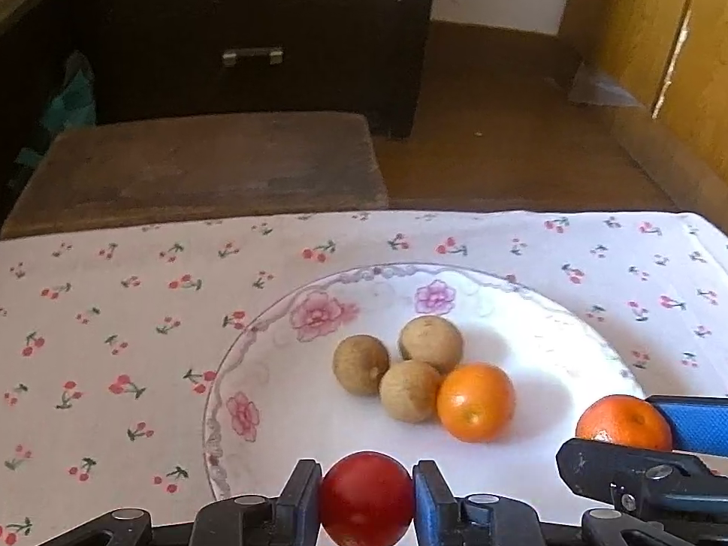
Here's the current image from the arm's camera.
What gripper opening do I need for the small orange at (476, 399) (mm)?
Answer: 33 mm.
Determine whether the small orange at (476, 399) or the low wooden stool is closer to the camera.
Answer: The small orange.
